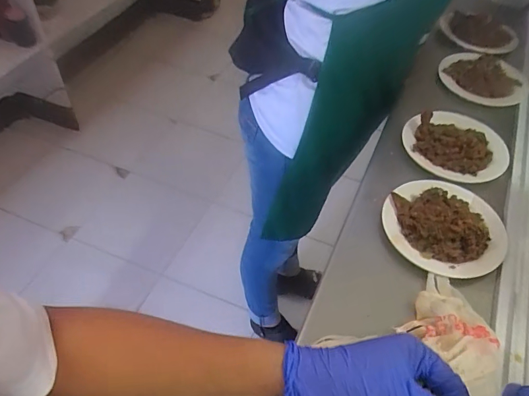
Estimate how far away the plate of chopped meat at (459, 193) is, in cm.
51.0
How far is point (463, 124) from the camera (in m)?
0.594
